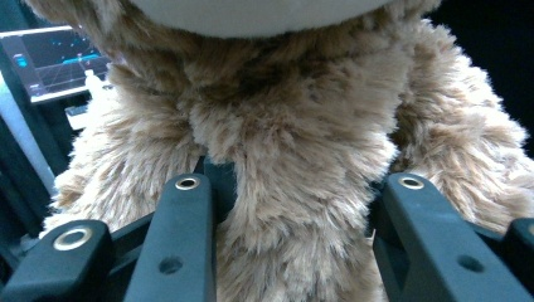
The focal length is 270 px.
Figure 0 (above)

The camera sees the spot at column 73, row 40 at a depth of 1807 mm.
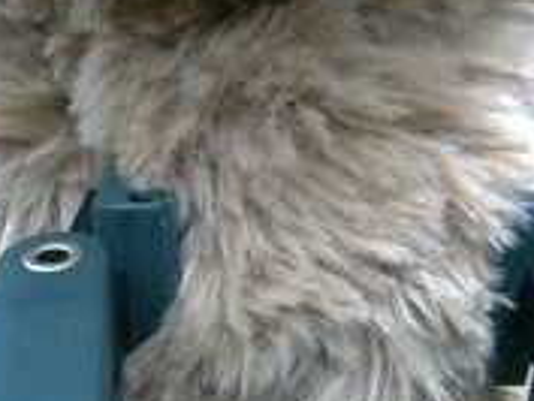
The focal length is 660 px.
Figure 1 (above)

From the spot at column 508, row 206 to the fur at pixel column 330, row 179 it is 21 mm.
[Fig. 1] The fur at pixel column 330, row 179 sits 81 mm from the camera.
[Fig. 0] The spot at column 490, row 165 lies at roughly 91 mm from the camera.
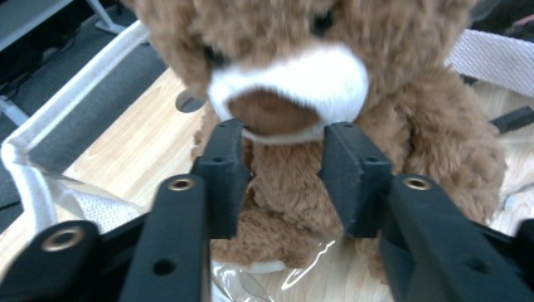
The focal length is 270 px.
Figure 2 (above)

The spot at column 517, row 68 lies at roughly 153 mm from the camera.
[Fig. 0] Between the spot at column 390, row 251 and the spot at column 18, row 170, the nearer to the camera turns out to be the spot at column 390, row 251.
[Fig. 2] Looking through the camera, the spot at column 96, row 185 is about 343 mm away.
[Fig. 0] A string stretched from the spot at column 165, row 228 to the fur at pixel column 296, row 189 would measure 35 mm.
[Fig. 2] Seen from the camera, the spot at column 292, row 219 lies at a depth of 214 mm.
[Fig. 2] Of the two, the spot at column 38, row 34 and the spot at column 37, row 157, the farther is the spot at column 38, row 34.
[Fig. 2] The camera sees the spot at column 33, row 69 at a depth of 1704 mm.
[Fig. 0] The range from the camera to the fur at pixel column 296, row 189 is 75 mm.
